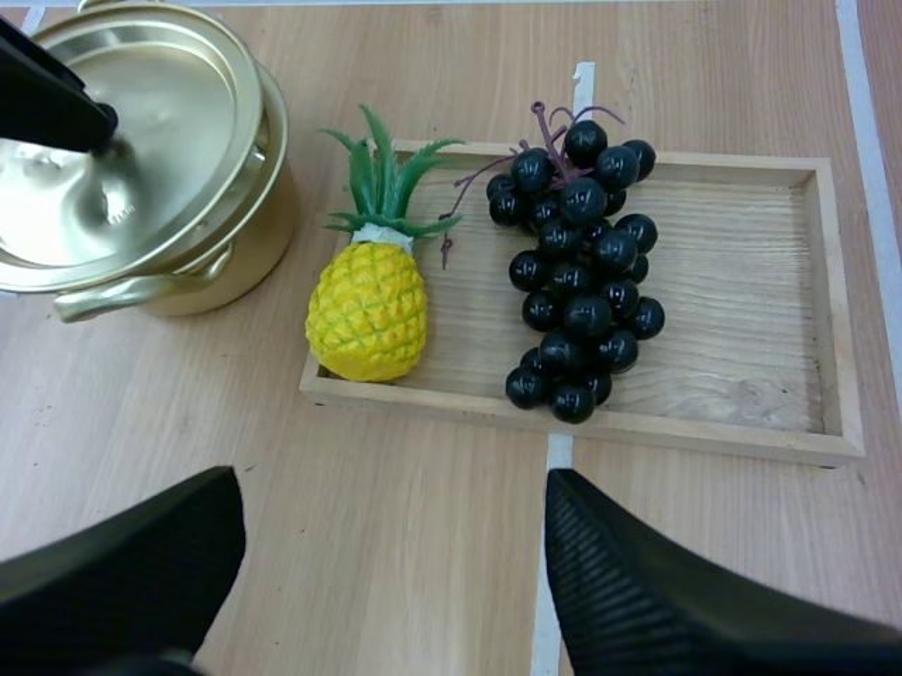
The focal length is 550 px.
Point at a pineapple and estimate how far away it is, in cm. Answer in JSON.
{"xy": [368, 302], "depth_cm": 24.2}
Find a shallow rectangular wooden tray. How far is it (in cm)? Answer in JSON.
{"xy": [747, 373], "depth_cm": 26.8}
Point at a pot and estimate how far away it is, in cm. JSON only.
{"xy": [171, 218], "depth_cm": 24.8}
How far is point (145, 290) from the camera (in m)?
0.233
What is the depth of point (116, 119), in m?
0.261
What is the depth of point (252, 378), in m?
0.309
